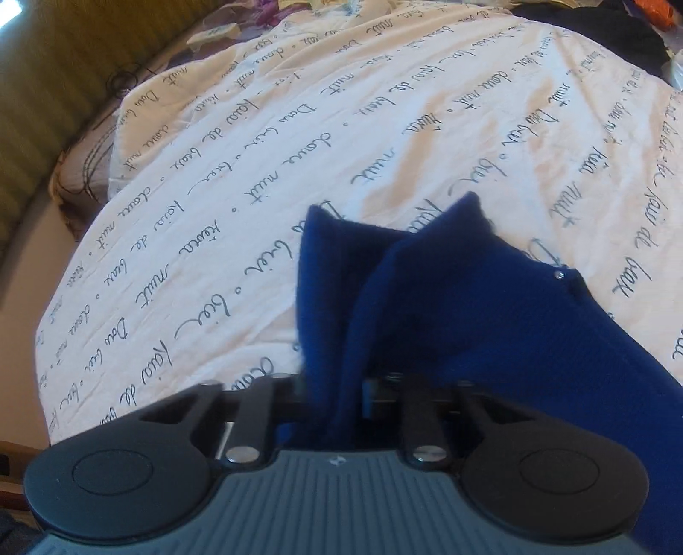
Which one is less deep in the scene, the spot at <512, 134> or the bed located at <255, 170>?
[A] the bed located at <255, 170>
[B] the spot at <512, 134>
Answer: B
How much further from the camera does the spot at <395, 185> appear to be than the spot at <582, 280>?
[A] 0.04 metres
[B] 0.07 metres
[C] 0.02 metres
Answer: B
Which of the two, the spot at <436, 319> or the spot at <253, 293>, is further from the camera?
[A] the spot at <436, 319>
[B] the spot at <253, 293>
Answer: B
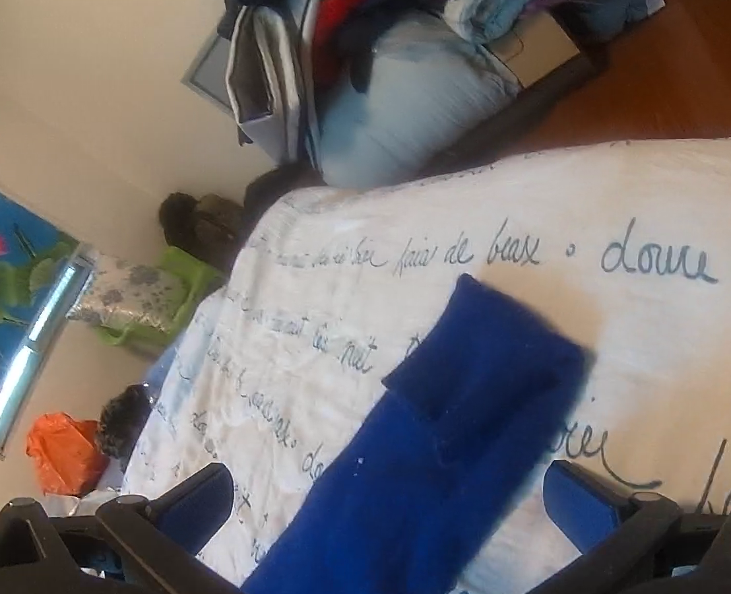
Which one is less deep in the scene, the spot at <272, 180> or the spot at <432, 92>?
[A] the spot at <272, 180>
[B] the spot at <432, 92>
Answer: B
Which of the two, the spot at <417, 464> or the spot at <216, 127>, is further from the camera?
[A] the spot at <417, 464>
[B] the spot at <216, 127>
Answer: B
